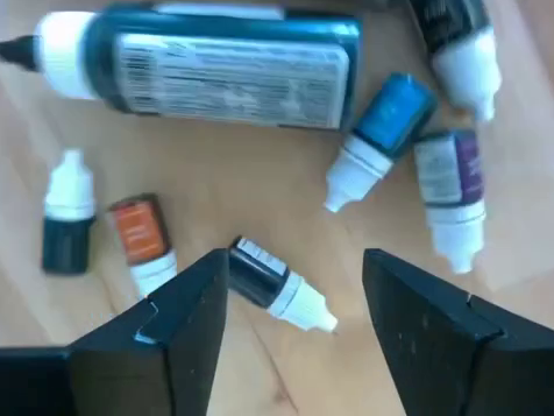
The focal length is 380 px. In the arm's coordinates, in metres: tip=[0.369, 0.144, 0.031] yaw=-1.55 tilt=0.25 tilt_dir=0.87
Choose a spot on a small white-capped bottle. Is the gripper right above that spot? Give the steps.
Small white-capped bottle: at (265, 282)
Where the gripper would land: (315, 236)
Offset right in the picture ≈ -0.016 m
Offset up in the picture ≈ -0.015 m
Picture right, in the arm's axes = (cos(yaw), sin(yaw)) = (cos(-1.55), sin(-1.55)) = (0.021, -1.000)
Picture up, in the arm's axes = (-sin(yaw), cos(yaw)) = (1.000, 0.021)
Move = offset right * picture right + offset up * picture up = -0.016 * (0.021, -1.000) + (-0.015) * (1.000, 0.021) = (-0.015, 0.016) m
New position = tip + move = (0.369, 0.144) + (-0.015, 0.016) = (0.354, 0.160) m
Distance to move = sqrt((-0.015)^2 + 0.016^2) = 0.022 m
Lined up (within 0.02 m)? 0.022 >= 0.02, so no
